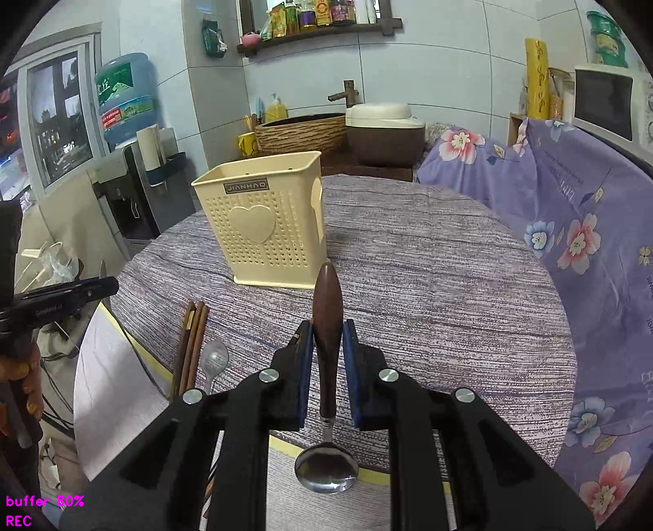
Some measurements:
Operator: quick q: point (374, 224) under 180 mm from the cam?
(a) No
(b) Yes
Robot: (a) No
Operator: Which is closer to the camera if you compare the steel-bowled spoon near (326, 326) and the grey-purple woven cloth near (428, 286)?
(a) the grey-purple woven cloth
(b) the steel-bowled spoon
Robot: (b) the steel-bowled spoon
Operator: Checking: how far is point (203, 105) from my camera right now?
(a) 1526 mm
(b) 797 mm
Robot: (b) 797 mm
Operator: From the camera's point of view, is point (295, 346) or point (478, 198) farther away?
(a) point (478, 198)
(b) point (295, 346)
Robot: (a) point (478, 198)
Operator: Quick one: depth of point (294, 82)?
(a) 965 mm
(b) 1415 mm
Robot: (a) 965 mm
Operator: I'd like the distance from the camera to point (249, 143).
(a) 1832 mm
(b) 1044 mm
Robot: (b) 1044 mm
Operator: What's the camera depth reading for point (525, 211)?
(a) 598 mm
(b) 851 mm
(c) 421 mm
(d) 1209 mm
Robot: (a) 598 mm
